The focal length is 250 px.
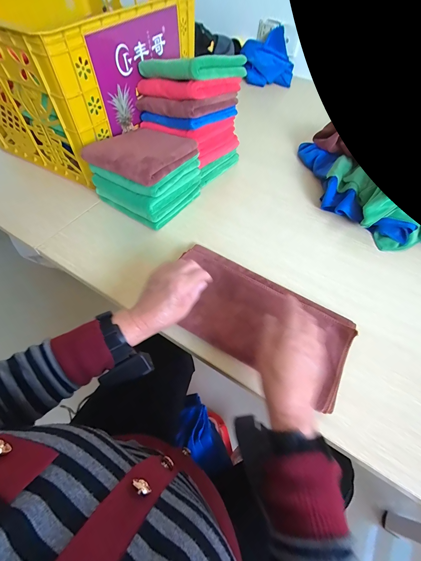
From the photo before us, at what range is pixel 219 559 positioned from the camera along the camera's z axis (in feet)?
0.567

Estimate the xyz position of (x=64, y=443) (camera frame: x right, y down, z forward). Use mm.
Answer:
(-118, 131, 202)

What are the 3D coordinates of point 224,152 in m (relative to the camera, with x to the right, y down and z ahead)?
(0.036, -0.332, 0.646)

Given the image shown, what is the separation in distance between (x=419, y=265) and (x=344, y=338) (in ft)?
0.952

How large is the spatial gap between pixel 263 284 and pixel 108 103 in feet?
1.635

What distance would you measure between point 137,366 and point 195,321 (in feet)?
0.369

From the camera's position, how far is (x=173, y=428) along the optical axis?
0.516 m

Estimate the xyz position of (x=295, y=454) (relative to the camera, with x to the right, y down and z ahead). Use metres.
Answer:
(0.082, 0.169, 0.242)

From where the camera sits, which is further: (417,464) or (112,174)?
(112,174)

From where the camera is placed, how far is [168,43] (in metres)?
0.619

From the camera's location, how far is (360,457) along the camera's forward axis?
1.102 feet

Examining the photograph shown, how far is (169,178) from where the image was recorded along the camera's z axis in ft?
1.625

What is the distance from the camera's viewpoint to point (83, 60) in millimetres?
454

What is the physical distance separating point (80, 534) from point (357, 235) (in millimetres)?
659

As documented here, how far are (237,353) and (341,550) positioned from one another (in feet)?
0.716

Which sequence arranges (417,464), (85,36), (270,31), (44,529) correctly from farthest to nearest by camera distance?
(270,31) → (85,36) → (417,464) → (44,529)

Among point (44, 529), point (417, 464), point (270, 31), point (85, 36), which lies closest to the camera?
point (44, 529)

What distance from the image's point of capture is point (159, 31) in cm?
57.4

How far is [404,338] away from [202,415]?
412 millimetres

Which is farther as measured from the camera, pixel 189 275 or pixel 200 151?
pixel 200 151

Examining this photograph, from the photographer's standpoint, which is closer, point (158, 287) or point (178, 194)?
point (158, 287)

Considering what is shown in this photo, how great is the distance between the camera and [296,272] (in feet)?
1.655

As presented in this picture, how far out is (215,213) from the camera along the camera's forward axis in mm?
583
